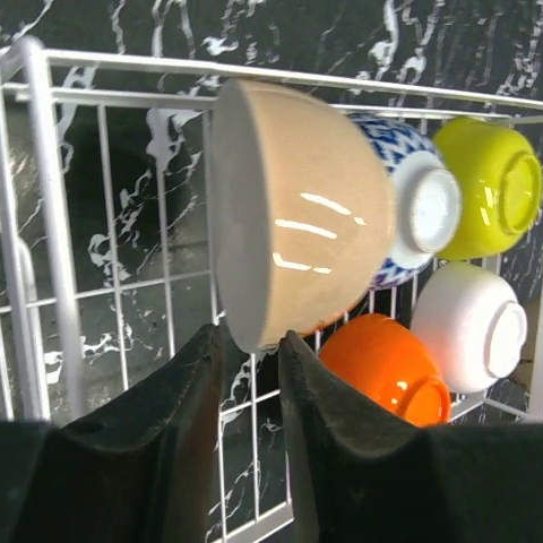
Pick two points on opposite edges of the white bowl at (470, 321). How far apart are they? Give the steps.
Physical span ~ 9.5 cm
Opposite edges: (437, 271), (505, 376)
Apparent span = sqrt((505 - 437)**2 + (376 - 271)**2) = 125 px
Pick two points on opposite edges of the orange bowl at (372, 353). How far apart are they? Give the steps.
Physical span ~ 9.1 cm
Opposite edges: (339, 329), (449, 406)
Apparent span = sqrt((449 - 339)**2 + (406 - 329)**2) = 134 px
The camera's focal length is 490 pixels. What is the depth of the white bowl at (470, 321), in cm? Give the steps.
Depth = focal length * physical span / apparent span = 490 * 9.5 / 125 = 37.2 cm
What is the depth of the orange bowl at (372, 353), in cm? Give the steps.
Depth = focal length * physical span / apparent span = 490 * 9.1 / 134 = 33.3 cm
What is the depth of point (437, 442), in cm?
3.5
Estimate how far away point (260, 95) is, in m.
0.18
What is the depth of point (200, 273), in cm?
30.7
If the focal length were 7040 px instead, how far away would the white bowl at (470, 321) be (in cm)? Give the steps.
Depth = focal length * physical span / apparent span = 7040 * 9.5 / 125 = 535.0 cm
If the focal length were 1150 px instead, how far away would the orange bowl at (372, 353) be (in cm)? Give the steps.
Depth = focal length * physical span / apparent span = 1150 * 9.1 / 134 = 78.1 cm
